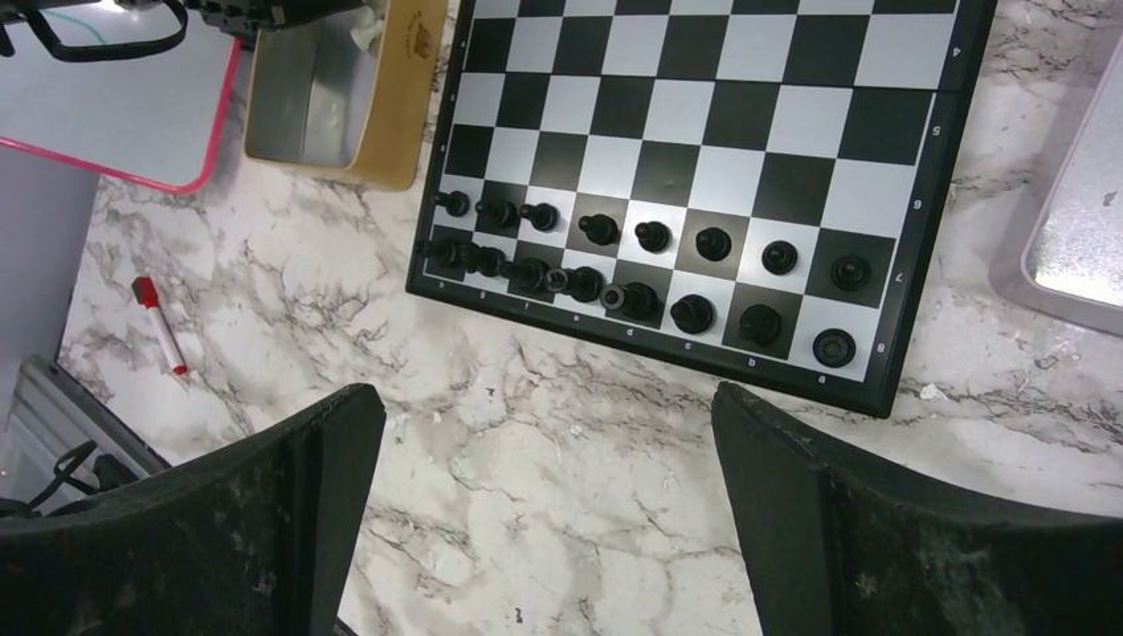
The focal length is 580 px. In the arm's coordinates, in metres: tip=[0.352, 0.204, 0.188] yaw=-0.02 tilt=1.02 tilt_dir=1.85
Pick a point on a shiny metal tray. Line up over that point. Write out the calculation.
Shiny metal tray: pixel (1058, 264)
Spot straight below the gripper: (701, 380)
Error right in the image: about 0.150 m
Error up in the image: about 0.047 m
Image right, in the arm's axes = (cos(yaw), sin(yaw)) = (cos(-0.02), sin(-0.02)) = (1.000, -0.020)
Image up, in the arm's axes = (-sin(yaw), cos(yaw)) = (0.020, 1.000)
Move = error right * image right + error up * image up = 0.150 * (1.000, -0.020) + 0.047 * (0.020, 1.000) = (0.151, 0.044) m
Goal = tip + move = (0.352, 0.204) + (0.151, 0.044) = (0.503, 0.248) m
Length of the move = sqrt(0.151^2 + 0.044^2) = 0.157 m
Lined up before the move (within 0.02 m)? 0.157 >= 0.02, so no
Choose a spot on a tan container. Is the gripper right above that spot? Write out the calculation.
Tan container: pixel (337, 98)
Spot straight below the gripper: (701, 380)
Error right in the image: about -0.260 m
Error up in the image: about 0.208 m
Image right, in the arm's axes = (cos(yaw), sin(yaw)) = (cos(-0.02), sin(-0.02)) = (1.000, -0.020)
Image up, in the arm's axes = (-sin(yaw), cos(yaw)) = (0.020, 1.000)
Move = error right * image right + error up * image up = -0.260 * (1.000, -0.020) + 0.208 * (0.020, 1.000) = (-0.256, 0.213) m
Goal = tip + move = (0.352, 0.204) + (-0.256, 0.213) = (0.096, 0.417) m
Length of the move = sqrt((-0.256)^2 + 0.213^2) = 0.333 m
Lined up (within 0.02 m)? 0.333 >= 0.02, so no
